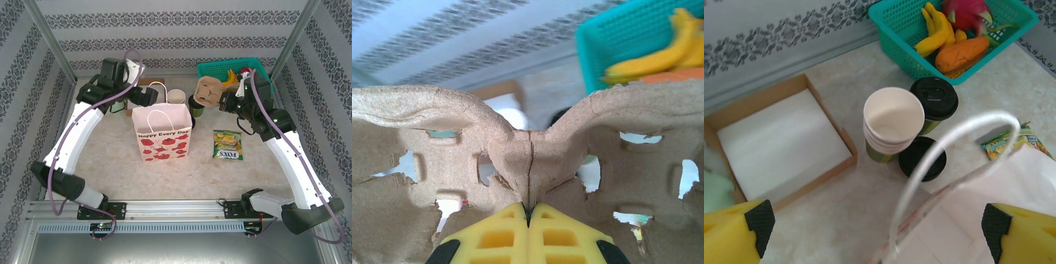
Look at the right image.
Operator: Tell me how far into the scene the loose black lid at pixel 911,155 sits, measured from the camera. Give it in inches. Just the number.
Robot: 16.8
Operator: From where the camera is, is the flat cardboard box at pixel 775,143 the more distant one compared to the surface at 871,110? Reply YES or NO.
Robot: YES.
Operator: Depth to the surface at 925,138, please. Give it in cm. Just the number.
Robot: 43.8
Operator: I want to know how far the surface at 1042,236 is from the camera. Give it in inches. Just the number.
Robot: 2.5
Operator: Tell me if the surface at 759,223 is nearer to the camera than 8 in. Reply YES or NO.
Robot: YES.
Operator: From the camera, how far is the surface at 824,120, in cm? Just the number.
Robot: 45.7
